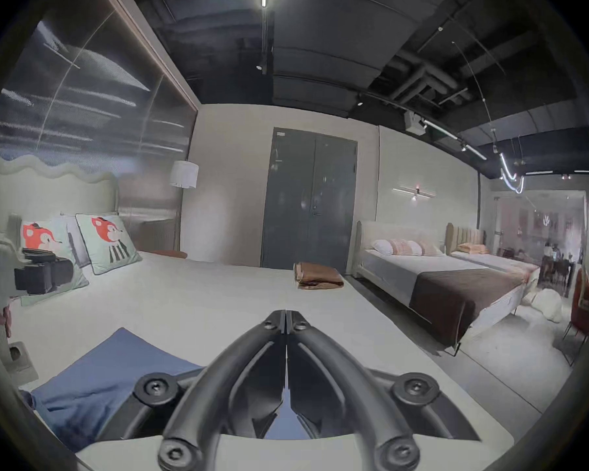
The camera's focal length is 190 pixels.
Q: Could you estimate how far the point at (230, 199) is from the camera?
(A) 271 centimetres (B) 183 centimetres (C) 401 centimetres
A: (A) 271 centimetres
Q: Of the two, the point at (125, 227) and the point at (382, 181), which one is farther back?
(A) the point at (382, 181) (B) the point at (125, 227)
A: (A) the point at (382, 181)
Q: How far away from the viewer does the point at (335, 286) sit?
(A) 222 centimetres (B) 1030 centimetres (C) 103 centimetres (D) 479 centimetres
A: (C) 103 centimetres
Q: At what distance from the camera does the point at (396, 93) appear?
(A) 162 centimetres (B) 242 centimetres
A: (B) 242 centimetres
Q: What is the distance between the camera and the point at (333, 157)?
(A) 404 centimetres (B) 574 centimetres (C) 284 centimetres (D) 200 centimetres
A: (C) 284 centimetres
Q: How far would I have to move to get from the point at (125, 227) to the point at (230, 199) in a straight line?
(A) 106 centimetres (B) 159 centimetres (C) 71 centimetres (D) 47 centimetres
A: (B) 159 centimetres
